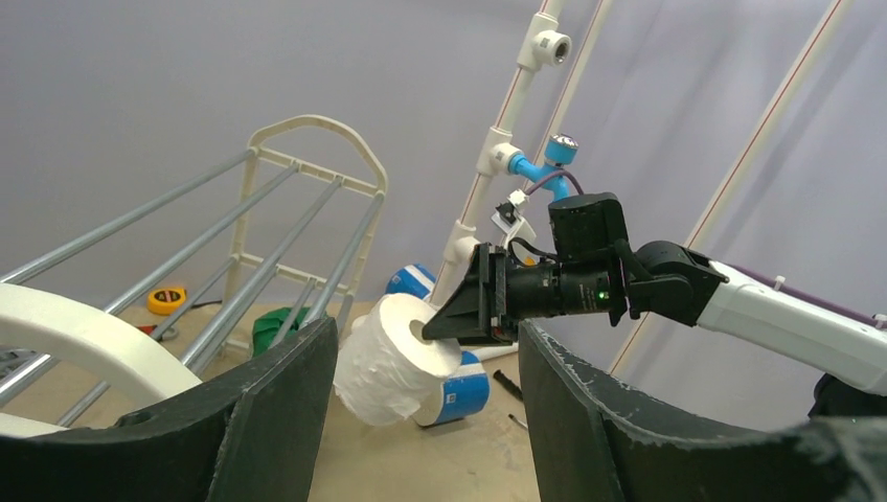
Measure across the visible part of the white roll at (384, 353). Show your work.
Actual size ≈ 11.0 cm
Edges: (355, 324), (427, 394)
Size in pixels = sqrt((427 - 355)^2 + (394 - 324)^2) = 100 px
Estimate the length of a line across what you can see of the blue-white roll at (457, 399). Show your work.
Actual size ≈ 11.5 cm
Edges: (438, 424), (482, 367)
Size in pixels = sqrt((482 - 438)^2 + (424 - 367)^2) = 72 px
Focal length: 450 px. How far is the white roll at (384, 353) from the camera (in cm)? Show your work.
Distance = focal length * actual size / size in pixels = 450 * 11.0 / 100 = 49.5 cm
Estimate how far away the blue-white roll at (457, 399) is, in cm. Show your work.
Distance = focal length * actual size / size in pixels = 450 * 11.5 / 72 = 71.9 cm
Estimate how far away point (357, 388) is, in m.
0.471
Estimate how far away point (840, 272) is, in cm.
72.7
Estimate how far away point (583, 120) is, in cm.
107.3
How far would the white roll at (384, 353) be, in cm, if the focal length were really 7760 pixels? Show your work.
Distance = focal length * actual size / size in pixels = 7760 * 11.0 / 100 = 853.6 cm
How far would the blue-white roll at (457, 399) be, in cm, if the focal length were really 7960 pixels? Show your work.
Distance = focal length * actual size / size in pixels = 7960 * 11.5 / 72 = 1271.4 cm
